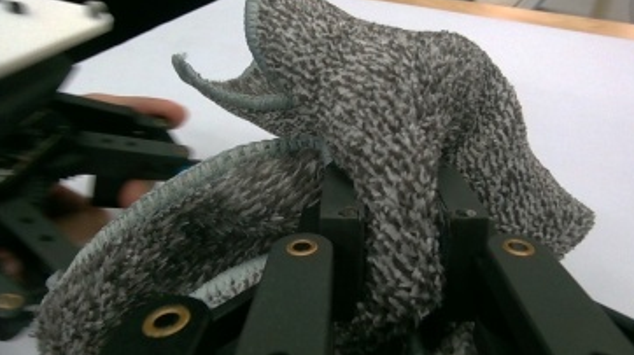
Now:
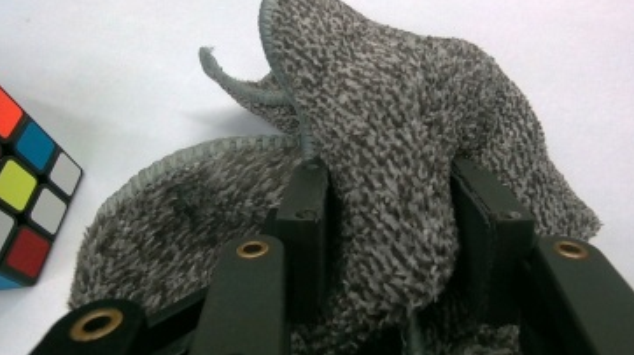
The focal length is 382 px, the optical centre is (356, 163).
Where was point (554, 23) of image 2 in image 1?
out of view
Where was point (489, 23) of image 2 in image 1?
out of view
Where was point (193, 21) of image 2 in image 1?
hidden
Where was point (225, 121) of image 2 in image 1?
hidden
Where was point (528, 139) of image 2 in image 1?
moved
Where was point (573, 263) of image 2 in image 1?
on the gripper
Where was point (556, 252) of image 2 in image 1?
on the gripper
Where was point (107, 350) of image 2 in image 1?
on the gripper
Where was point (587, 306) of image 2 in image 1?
on the gripper
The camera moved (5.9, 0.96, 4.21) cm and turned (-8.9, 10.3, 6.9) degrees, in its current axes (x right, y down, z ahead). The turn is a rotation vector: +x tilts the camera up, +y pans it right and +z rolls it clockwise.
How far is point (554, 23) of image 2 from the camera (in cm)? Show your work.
Match in image 1: out of view, so can't triangulate
Depth by eye ≈ 22.9 cm
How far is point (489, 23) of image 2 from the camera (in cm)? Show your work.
Match in image 1: out of view, so can't triangulate
Depth by eye ≈ 23.1 cm
